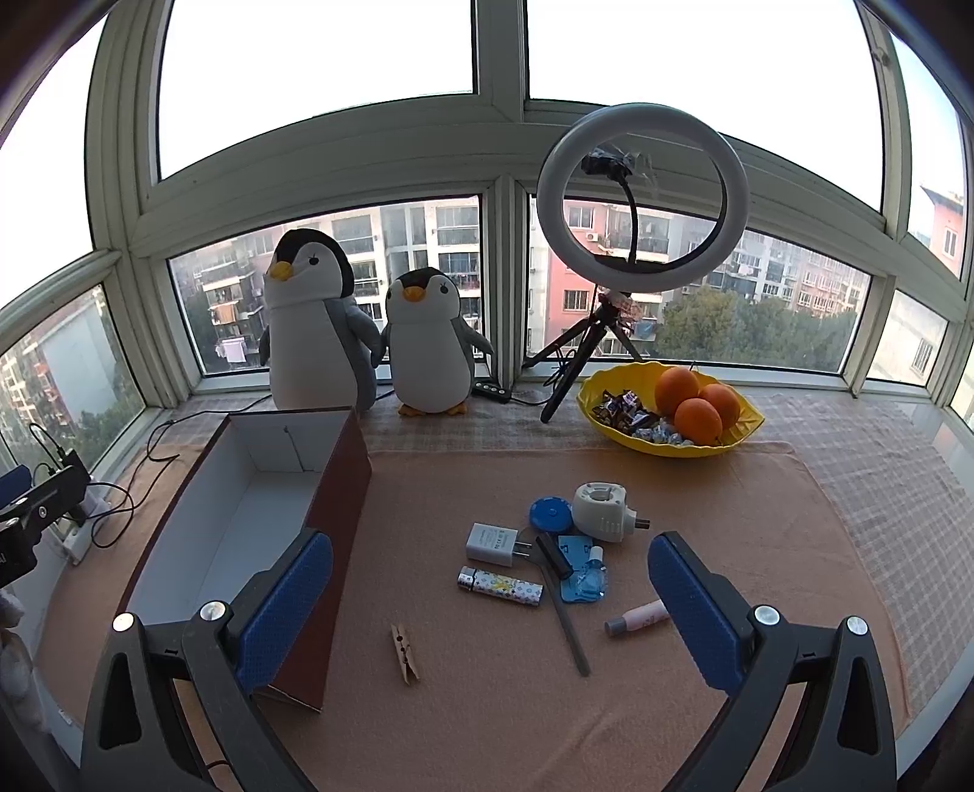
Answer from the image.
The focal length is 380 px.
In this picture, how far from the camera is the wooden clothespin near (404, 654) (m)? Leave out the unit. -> 0.282
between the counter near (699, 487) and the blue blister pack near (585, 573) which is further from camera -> counter
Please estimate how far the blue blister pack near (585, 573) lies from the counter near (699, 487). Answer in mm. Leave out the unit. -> 218
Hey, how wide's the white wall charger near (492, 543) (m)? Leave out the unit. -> 0.037
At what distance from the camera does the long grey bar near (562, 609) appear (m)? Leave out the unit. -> 0.315
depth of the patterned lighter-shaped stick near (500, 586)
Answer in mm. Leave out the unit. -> 332
